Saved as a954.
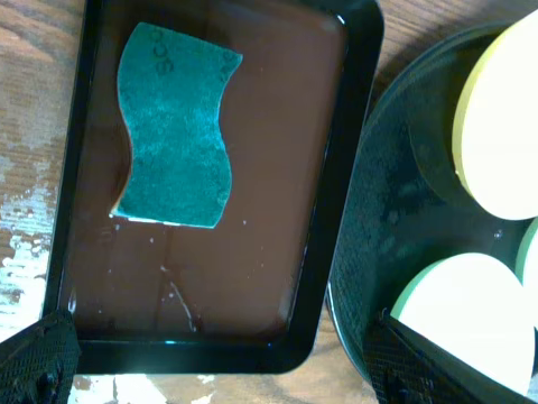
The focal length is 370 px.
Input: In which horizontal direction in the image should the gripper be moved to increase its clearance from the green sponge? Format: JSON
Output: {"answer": "right"}
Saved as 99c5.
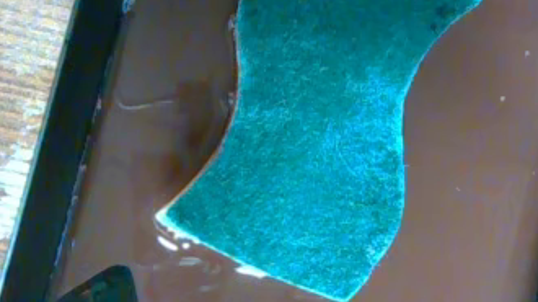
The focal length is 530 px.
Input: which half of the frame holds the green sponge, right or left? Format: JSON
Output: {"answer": "right"}
